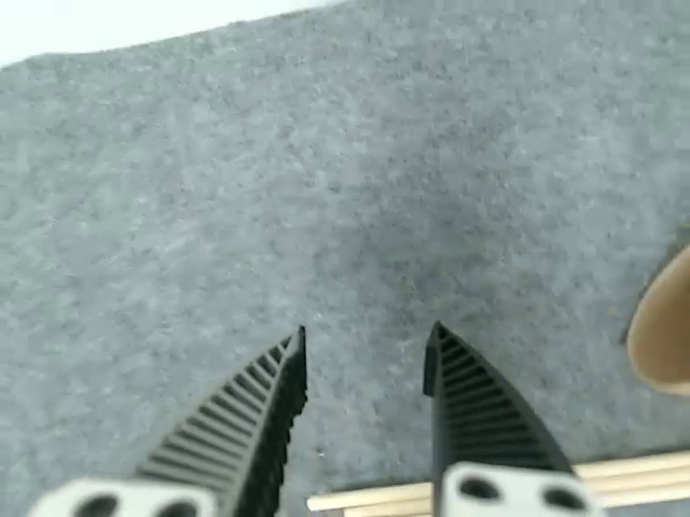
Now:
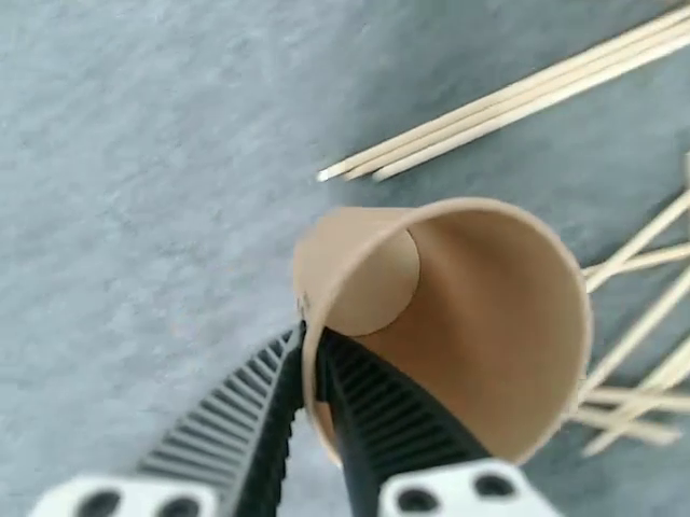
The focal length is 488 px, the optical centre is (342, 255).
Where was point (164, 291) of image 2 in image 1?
out of view
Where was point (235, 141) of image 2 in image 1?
hidden
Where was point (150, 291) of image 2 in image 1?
out of view
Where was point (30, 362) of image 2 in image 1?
out of view
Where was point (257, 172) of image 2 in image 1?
hidden
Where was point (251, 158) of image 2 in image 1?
hidden
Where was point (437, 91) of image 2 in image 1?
hidden
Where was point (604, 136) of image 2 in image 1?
out of view
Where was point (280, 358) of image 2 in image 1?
on the gripper
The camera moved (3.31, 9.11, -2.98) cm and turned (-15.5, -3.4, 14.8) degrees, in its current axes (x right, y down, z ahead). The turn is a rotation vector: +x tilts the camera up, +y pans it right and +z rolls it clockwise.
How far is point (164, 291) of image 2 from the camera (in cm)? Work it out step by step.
Match in image 1: out of view, so can't triangulate
Depth by eye: about 27.8 cm
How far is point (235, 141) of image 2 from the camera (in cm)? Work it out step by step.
Match in image 1: hidden, so can't triangulate
Depth by eye: about 26.0 cm
